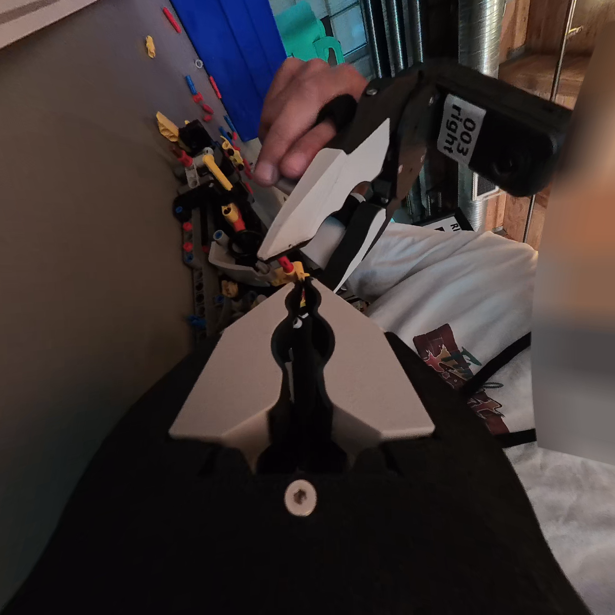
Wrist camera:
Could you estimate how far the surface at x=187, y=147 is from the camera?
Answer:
20 cm
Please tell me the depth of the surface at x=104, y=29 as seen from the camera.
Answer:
17 cm
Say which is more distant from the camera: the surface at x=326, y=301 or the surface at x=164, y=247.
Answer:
the surface at x=164, y=247
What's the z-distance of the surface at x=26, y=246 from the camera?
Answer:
9 cm
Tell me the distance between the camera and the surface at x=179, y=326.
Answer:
15 cm
